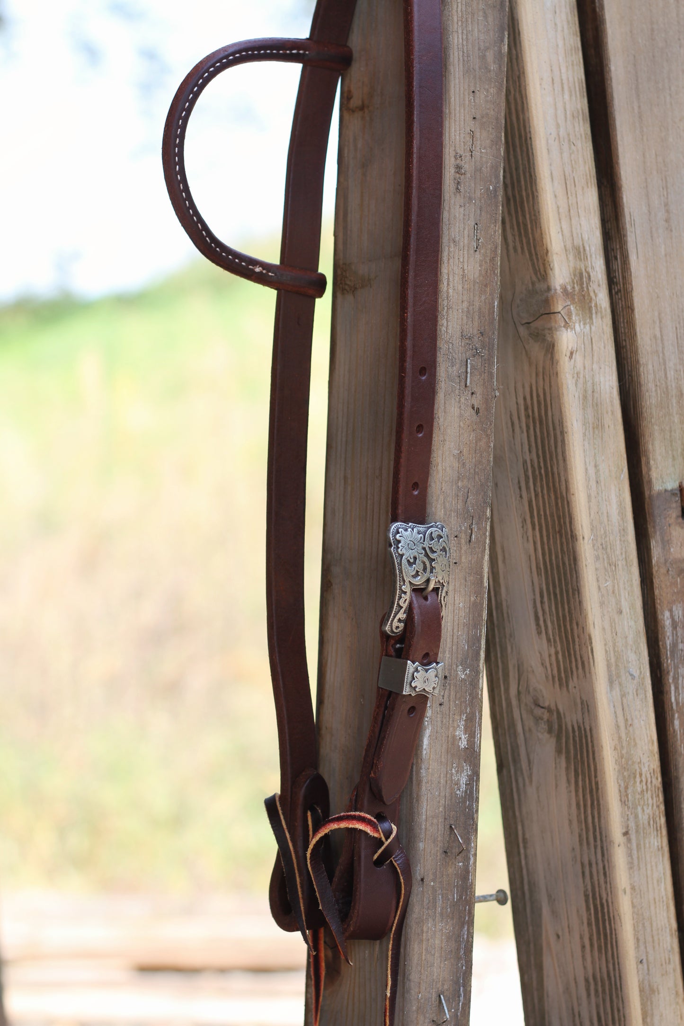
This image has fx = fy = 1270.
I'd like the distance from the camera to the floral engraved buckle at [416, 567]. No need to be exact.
54 centimeters
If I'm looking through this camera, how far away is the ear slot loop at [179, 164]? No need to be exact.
57 centimeters
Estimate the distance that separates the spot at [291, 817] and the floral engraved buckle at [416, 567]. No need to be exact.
14 centimeters
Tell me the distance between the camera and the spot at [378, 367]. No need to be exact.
58 centimeters
